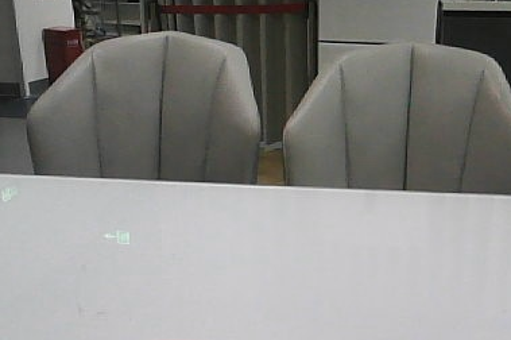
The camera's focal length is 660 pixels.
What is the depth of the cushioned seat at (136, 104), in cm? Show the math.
Physical span: about 43.9 cm
Edge pixels: (38, 100), (256, 109)
Span in pixels = sqrt((256 - 38)^2 + (109 - 100)^2) = 218 px
Depth = focal length * physical span / span in pixels = 660 * 43.9 / 218 = 132.9 cm
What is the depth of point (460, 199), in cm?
89.8
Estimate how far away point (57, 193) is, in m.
0.891
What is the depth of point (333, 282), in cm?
64.2
